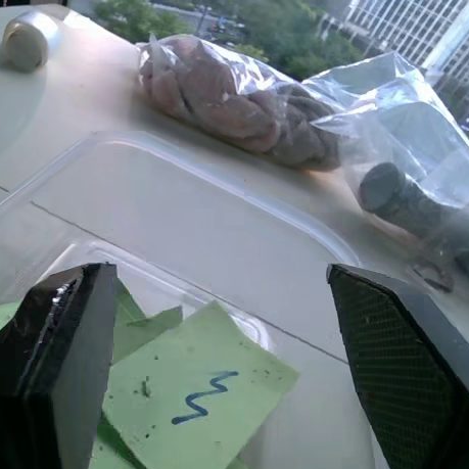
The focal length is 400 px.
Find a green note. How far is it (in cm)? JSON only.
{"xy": [202, 365], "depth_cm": 18.7}
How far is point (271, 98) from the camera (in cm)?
41.3
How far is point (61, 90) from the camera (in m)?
0.391
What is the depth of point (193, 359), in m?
0.189
